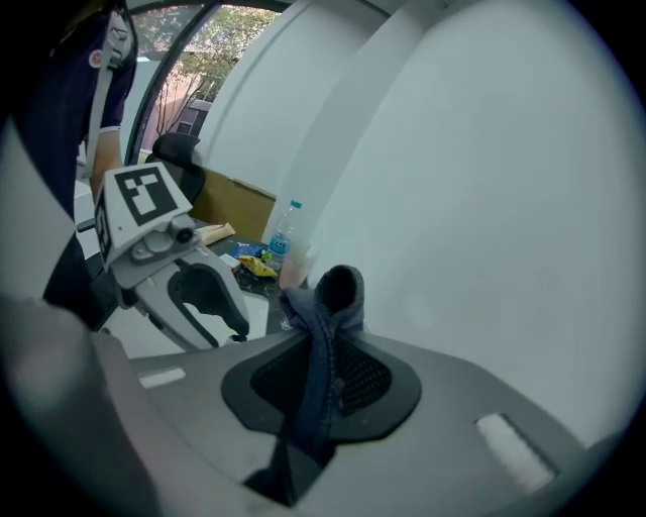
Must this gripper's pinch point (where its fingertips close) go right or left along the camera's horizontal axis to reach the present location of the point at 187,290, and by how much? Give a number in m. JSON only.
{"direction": "left", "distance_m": 0.151}

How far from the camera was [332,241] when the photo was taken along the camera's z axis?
0.44m

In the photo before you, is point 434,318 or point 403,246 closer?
point 434,318

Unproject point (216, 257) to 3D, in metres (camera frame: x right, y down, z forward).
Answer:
(-0.132, 0.004, 0.165)

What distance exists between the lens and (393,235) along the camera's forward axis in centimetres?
24.0

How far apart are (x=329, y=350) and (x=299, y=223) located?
0.56 meters

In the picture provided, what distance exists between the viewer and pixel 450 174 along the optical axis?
0.16 meters

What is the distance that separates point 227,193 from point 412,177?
0.89 m

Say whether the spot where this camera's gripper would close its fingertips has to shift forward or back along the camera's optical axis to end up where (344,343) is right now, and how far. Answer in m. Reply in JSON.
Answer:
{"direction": "back", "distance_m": 0.022}

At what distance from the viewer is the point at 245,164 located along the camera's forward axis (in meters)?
0.72

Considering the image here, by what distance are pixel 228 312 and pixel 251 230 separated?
79.1 cm

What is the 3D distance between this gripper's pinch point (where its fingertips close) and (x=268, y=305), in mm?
276

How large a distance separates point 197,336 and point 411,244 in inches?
10.51

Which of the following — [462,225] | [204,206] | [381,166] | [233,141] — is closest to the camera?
[462,225]

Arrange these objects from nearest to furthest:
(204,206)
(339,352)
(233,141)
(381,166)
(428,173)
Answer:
(339,352) → (428,173) → (381,166) → (233,141) → (204,206)

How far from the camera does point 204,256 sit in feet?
0.49

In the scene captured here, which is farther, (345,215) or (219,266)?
(345,215)

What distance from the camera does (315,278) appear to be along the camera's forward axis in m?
0.46

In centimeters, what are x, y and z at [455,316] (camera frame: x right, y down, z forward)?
(13.3, 6.3, 11.9)

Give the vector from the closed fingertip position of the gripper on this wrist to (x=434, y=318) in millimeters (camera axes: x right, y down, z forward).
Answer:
(129, 17, 32)

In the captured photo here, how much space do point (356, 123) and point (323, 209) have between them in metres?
0.36

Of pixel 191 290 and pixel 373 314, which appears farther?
pixel 373 314

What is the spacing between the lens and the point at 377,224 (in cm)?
28.6

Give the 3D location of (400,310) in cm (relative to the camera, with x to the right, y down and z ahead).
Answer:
(10.1, 7.4, 18.3)

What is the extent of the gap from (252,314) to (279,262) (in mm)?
175

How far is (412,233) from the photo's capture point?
0.20m

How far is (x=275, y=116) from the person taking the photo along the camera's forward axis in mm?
632
